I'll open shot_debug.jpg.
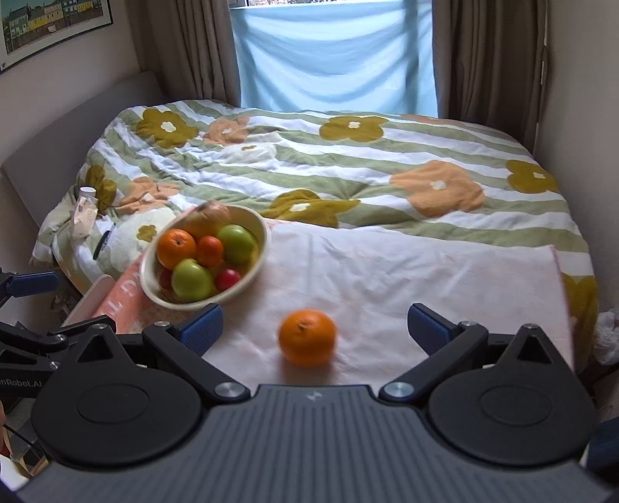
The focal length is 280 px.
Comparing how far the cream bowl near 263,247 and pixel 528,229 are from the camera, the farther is pixel 528,229.
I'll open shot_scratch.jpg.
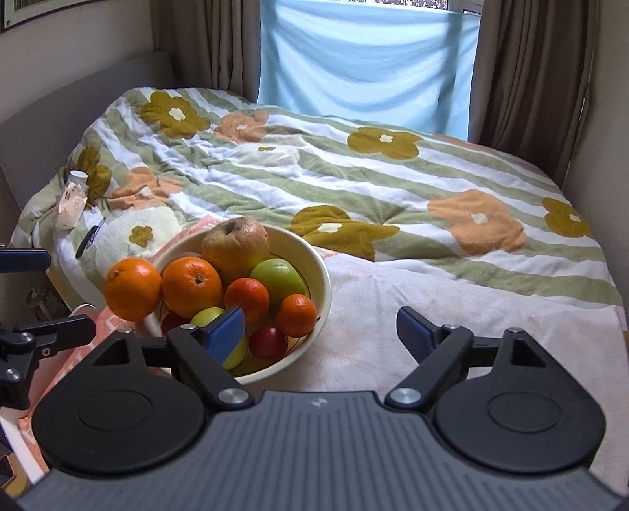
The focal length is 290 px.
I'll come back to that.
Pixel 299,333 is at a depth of 9.1 inches.
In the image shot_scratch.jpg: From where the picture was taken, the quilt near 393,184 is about 32.0 inches away.
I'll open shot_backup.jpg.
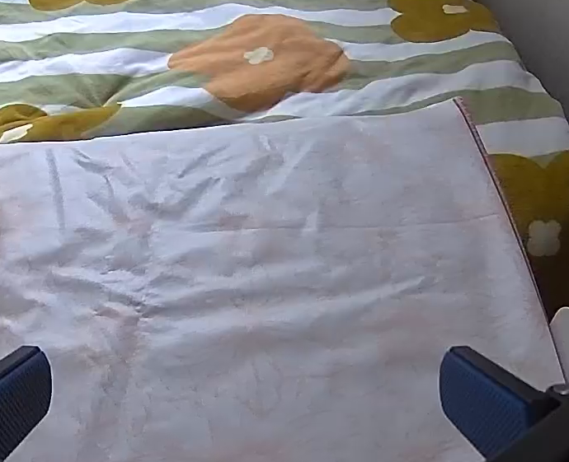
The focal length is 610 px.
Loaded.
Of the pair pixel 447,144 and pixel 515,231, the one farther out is pixel 447,144.
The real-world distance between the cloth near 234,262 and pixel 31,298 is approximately 5.7 inches.
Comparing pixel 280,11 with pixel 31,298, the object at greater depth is pixel 280,11.
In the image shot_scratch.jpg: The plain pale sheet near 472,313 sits 11.1 inches from the camera.
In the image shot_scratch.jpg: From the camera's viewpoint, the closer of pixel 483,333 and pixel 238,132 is pixel 483,333.
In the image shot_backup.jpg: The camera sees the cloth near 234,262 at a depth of 17.1 inches.
